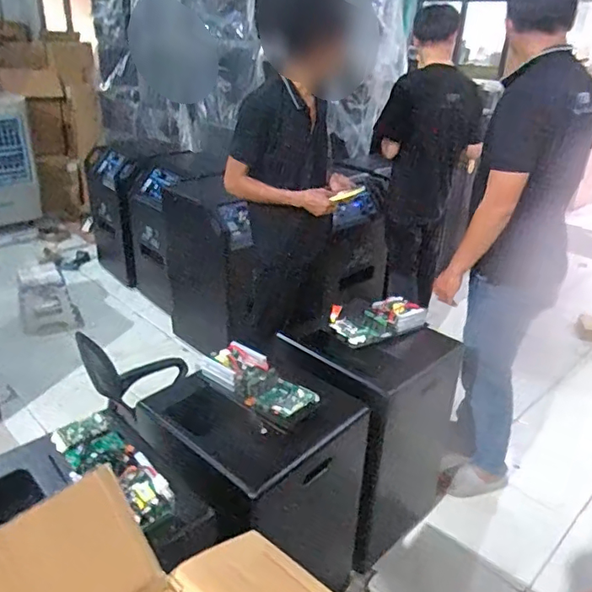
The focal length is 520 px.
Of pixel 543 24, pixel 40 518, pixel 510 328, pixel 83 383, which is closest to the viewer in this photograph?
pixel 40 518

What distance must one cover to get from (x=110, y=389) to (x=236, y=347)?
75.3 centimetres

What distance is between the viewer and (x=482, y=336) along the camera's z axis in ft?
5.79

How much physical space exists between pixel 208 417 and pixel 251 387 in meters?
0.13

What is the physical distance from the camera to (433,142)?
2396 millimetres

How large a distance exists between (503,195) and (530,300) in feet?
1.32

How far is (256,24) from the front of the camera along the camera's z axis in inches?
104.41

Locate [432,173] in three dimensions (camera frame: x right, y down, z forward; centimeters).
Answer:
(64.5, -58.1, 246.9)

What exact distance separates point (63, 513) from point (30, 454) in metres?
0.41

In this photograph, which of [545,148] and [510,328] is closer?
[545,148]

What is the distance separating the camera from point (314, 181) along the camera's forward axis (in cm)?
185.3

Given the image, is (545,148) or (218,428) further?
(545,148)

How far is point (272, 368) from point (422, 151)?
5.080 feet

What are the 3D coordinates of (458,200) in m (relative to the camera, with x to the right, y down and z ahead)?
(0.769, -0.453, 2.469)

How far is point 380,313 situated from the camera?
1.58m

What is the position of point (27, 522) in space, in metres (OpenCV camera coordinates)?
(-0.359, 0.302, 0.696)

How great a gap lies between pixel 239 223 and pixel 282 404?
1.25 meters

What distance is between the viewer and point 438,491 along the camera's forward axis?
6.208ft

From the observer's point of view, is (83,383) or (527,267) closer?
(527,267)

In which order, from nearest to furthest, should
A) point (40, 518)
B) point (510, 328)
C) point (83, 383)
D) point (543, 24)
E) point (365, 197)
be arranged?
point (40, 518)
point (543, 24)
point (510, 328)
point (83, 383)
point (365, 197)

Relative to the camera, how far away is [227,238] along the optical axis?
234.3cm

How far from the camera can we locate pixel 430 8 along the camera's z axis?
203.2 centimetres

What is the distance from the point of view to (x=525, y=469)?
2.10m
